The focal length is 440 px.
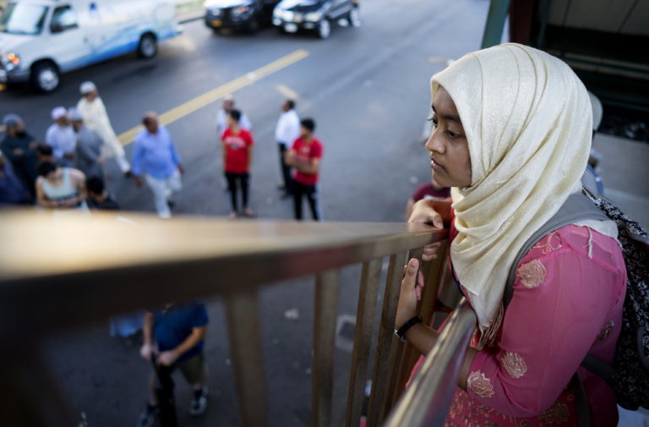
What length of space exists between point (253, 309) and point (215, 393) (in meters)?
4.22

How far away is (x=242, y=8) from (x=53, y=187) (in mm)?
11660

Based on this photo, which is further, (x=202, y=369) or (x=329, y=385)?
(x=202, y=369)

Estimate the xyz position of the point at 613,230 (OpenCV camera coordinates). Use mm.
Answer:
(840, 49, 1283)

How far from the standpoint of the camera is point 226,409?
162 inches

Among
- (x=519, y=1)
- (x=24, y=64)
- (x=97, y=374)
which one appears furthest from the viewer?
(x=24, y=64)

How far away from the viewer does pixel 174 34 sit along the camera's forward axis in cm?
1348

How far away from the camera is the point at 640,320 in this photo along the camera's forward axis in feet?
4.25

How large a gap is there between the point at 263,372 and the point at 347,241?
198 mm

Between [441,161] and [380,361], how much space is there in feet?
2.12

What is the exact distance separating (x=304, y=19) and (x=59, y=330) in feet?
51.5

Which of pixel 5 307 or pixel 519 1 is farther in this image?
pixel 519 1

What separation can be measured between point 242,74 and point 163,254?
12905 millimetres

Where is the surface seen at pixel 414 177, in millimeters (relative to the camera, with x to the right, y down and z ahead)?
(1631, -643, 8008)

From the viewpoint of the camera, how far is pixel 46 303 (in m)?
0.28

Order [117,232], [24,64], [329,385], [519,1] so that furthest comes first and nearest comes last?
[24,64]
[519,1]
[329,385]
[117,232]

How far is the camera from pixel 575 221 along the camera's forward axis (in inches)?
48.4

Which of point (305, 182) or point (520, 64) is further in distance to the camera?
point (305, 182)

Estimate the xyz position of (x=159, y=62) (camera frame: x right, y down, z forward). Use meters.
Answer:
(-4.89, -4.48, 13.09)

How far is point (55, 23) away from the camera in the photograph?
1048 cm

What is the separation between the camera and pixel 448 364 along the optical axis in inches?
35.0

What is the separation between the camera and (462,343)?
1.06 m

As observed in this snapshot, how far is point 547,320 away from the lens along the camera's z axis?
44.3 inches
